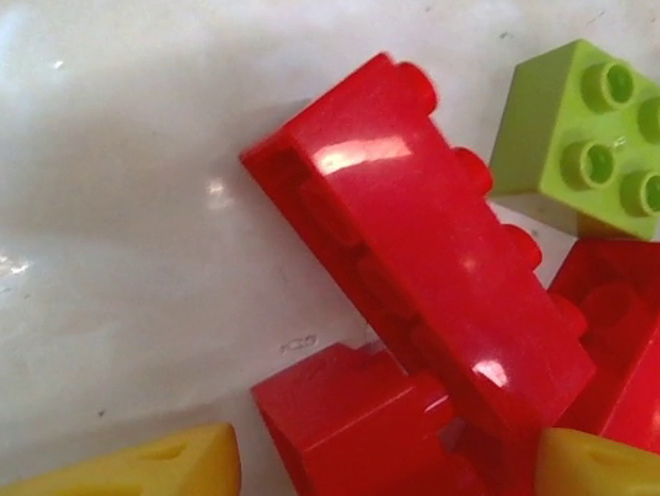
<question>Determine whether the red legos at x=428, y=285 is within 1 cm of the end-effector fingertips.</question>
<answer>No.</answer>
